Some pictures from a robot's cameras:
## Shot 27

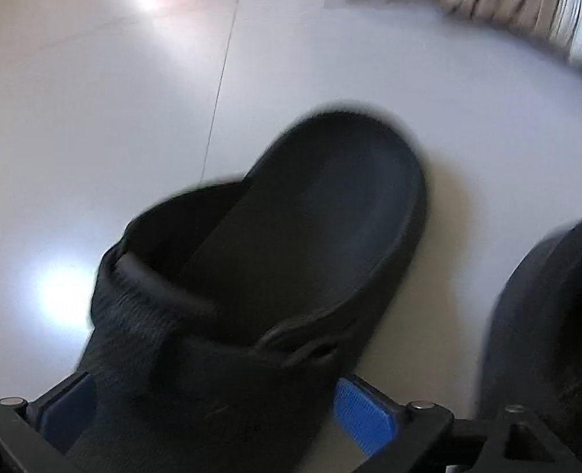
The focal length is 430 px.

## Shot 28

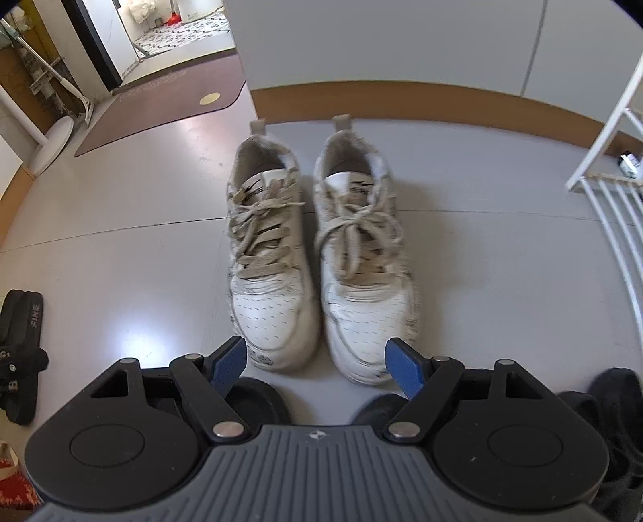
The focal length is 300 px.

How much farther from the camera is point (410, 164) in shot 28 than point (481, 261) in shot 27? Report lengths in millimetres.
215 mm
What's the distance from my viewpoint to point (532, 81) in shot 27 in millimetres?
261 mm
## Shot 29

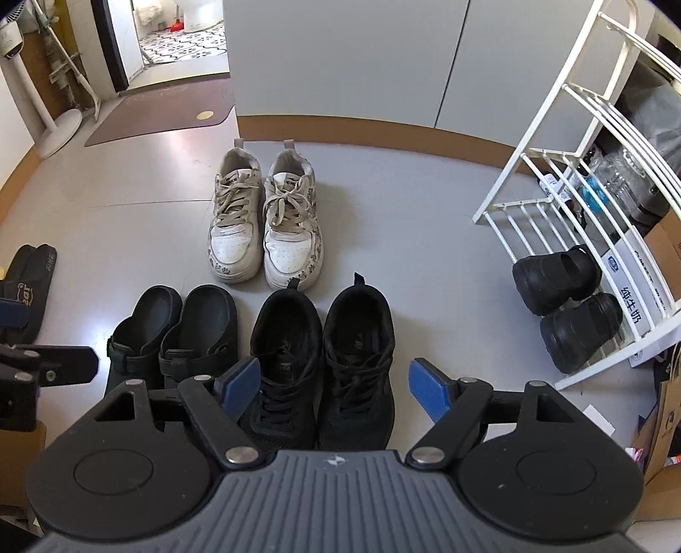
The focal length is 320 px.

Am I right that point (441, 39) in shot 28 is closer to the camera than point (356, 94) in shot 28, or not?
yes
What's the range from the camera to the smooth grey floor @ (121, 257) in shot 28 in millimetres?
427 mm
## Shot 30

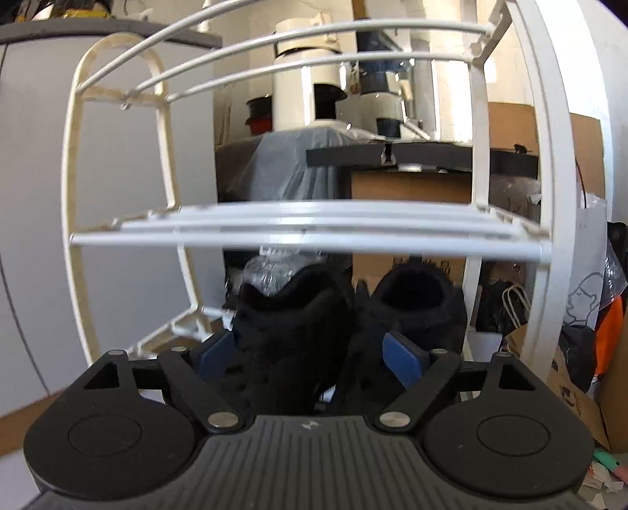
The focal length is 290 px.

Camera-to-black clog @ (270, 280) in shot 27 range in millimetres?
189 mm
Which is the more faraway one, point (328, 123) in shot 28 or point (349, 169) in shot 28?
point (328, 123) in shot 28
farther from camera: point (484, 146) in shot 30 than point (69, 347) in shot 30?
no
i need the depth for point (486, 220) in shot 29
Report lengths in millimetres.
667 mm
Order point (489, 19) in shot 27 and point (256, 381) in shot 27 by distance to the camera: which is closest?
point (256, 381) in shot 27
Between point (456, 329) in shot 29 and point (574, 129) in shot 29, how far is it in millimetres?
664 mm
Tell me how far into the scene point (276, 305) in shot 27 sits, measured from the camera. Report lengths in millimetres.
186 mm
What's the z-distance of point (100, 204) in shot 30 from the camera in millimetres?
408 mm
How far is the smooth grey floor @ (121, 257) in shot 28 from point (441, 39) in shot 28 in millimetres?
626 mm
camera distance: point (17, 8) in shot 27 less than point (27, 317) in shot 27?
no
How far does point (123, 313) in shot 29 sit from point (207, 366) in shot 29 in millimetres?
267 mm
